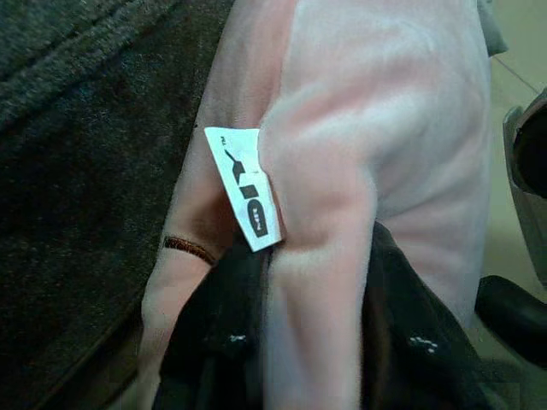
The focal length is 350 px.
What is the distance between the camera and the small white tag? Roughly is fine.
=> approximately 9 centimeters
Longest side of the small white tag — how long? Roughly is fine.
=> approximately 3 centimeters
